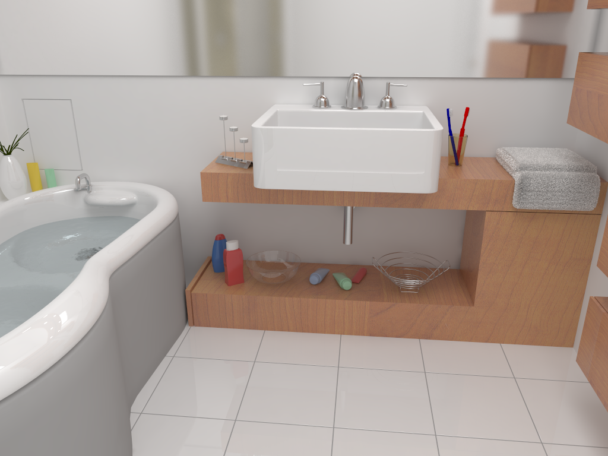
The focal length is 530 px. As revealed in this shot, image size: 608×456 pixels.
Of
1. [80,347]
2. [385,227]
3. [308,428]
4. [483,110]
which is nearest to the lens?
[80,347]

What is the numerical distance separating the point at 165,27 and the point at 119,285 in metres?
1.15

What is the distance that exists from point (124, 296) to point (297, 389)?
2.31ft

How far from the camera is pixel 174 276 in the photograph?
2166 mm

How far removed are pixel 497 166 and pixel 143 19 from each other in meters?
1.59

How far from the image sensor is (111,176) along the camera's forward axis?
2.51 meters

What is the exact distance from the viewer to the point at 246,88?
7.51 ft

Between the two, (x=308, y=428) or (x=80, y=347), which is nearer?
(x=80, y=347)

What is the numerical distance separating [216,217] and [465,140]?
1184 mm

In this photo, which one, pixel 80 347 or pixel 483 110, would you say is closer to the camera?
pixel 80 347

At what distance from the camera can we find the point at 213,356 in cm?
213

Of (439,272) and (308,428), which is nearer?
(308,428)

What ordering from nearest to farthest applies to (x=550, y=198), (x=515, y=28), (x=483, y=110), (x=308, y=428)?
1. (x=308, y=428)
2. (x=550, y=198)
3. (x=515, y=28)
4. (x=483, y=110)

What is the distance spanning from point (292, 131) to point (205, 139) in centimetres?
74

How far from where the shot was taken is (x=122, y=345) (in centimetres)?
175

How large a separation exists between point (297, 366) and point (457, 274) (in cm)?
88

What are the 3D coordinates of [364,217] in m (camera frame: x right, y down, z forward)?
(0.28, -0.05, 2.45)

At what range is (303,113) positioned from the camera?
7.11 feet

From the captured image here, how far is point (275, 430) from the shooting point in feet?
5.71

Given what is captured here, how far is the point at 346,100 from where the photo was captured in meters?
2.16

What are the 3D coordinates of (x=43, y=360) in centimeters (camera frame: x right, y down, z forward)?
(-54, 27, 109)

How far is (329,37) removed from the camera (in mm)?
2170

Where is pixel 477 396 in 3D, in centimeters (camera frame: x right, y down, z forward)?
(62, 61, 189)
